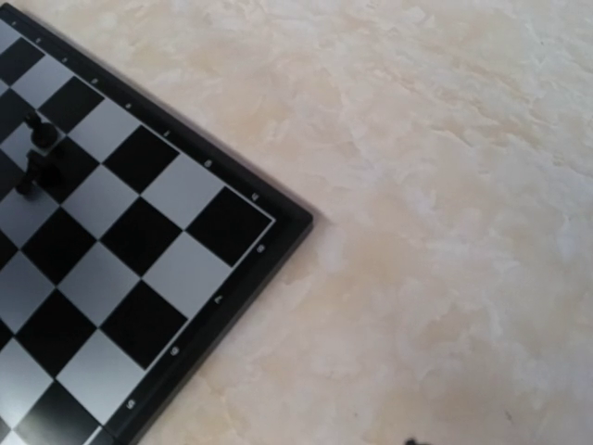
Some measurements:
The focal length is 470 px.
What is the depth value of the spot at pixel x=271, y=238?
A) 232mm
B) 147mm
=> A) 232mm
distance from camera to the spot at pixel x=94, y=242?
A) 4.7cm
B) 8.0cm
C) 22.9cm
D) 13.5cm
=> C) 22.9cm
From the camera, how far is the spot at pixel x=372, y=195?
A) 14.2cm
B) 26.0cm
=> B) 26.0cm
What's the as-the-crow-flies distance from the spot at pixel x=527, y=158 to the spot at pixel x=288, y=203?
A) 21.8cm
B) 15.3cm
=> B) 15.3cm
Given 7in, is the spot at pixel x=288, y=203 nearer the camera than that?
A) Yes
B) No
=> B) No
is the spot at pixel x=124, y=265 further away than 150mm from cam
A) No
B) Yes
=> B) Yes
